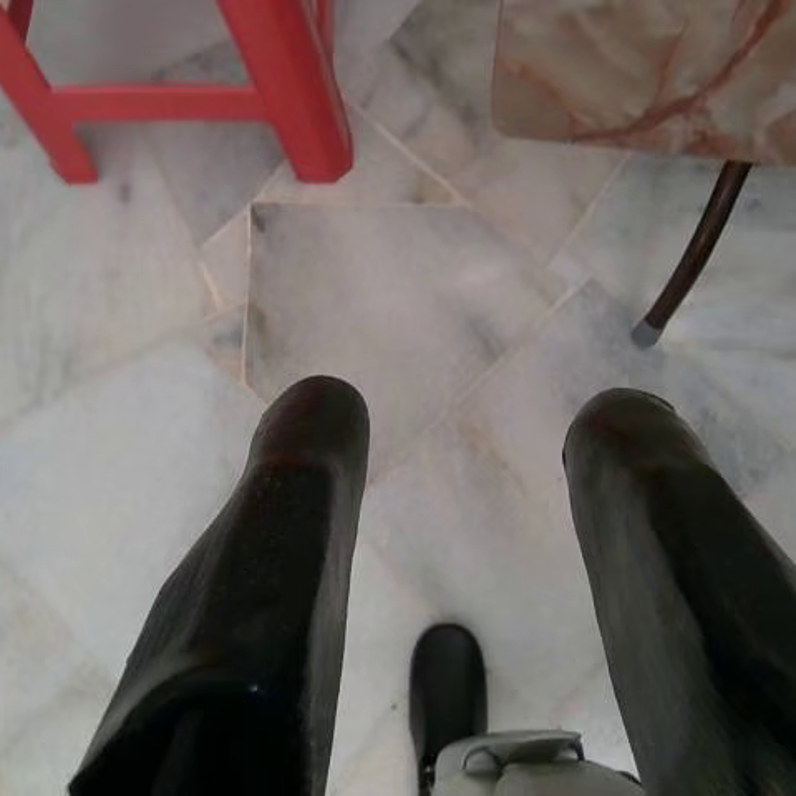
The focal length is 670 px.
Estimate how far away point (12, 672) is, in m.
0.642
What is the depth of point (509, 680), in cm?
62.9
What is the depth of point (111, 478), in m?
0.683
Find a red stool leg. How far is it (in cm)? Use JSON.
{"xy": [277, 33], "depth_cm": 56.6}
